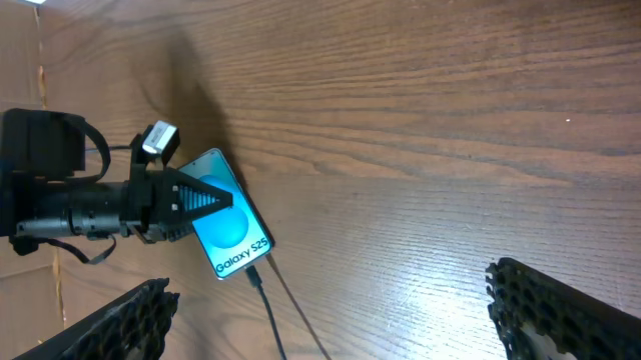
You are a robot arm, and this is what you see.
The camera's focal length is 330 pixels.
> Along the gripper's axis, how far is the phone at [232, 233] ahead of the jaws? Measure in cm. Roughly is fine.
The phone at [232, 233]: 24 cm.
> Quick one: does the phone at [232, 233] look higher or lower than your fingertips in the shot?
The phone at [232, 233] is higher in the shot.
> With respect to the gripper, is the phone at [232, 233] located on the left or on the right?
Hmm, left.
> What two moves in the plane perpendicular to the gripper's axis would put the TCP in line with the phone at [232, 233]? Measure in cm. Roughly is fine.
Move 10 cm to the left and 14 cm down.
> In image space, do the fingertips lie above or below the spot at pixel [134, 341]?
In the image, the fingertips are above the spot at pixel [134, 341].
